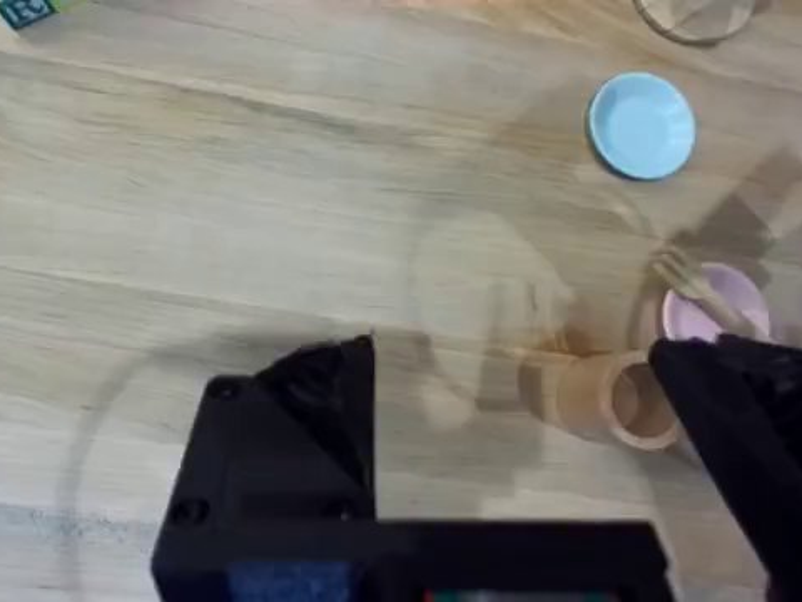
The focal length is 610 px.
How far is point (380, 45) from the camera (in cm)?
42.7
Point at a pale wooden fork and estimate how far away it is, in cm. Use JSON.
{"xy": [675, 266], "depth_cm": 41.7}
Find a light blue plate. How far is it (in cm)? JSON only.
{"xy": [642, 122], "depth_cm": 44.1}
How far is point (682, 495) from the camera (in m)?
0.413
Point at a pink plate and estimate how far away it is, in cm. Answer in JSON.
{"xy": [687, 325], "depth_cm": 42.4}
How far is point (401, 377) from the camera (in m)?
0.398
